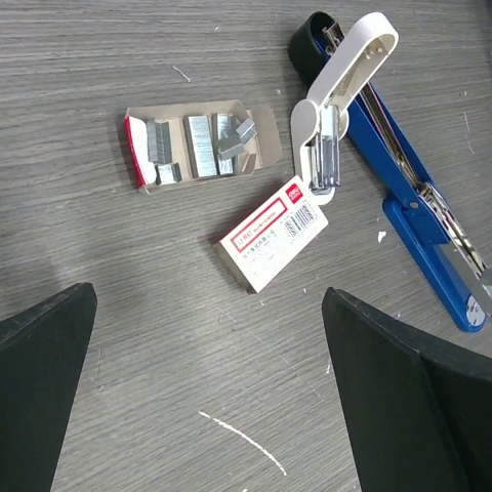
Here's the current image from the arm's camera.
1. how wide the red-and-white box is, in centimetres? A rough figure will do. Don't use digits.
Four centimetres.
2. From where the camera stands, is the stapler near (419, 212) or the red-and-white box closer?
The red-and-white box.
